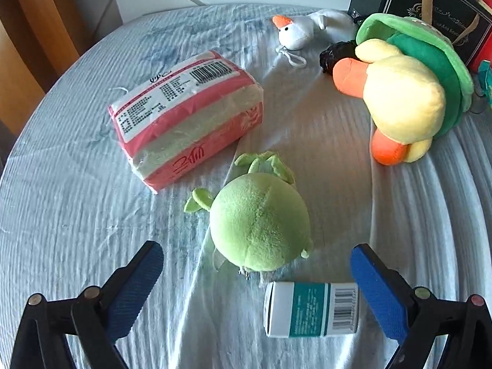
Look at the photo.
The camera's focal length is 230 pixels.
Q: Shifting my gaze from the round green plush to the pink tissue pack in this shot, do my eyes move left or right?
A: left
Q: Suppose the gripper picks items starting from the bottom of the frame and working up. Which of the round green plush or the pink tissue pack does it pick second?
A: the pink tissue pack
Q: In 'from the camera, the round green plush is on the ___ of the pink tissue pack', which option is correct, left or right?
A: right
